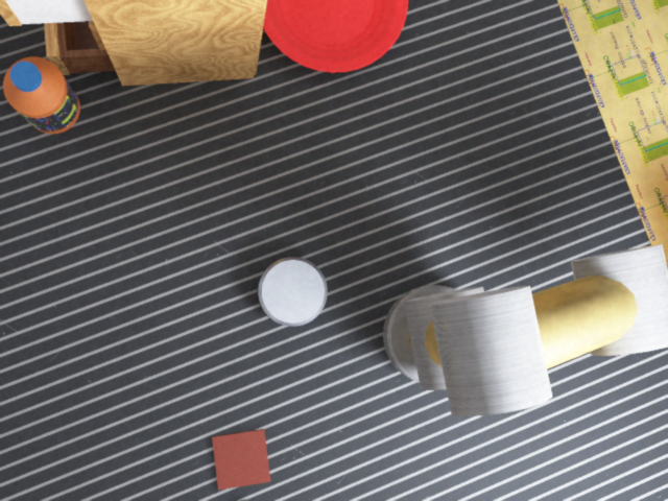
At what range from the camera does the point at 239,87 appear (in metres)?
1.059

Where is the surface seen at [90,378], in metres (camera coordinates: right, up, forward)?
(-0.296, -0.155, 1.011)

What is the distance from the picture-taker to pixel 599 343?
0.833 metres

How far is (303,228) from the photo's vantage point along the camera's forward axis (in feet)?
3.471

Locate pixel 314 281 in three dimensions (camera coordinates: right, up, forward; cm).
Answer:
(-2.4, -3.8, 102.0)

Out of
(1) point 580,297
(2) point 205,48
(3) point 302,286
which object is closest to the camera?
(1) point 580,297

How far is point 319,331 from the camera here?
1.052 m

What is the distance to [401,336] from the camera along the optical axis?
3.380 feet

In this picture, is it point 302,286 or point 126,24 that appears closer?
point 126,24

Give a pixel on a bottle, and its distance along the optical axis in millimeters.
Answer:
(42,95), 908 millimeters

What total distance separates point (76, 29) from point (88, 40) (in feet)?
0.061

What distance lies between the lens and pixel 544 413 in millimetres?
1085

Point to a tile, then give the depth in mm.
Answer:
(241, 459), 1024 mm

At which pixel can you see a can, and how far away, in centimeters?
(292, 291), 101.6 centimeters

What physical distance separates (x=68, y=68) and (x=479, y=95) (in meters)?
0.522

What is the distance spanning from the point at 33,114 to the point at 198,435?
1.398 ft

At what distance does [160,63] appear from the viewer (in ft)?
3.145

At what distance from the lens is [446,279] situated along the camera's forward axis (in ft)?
3.539

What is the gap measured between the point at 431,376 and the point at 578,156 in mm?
387

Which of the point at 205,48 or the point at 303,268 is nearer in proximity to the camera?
the point at 205,48
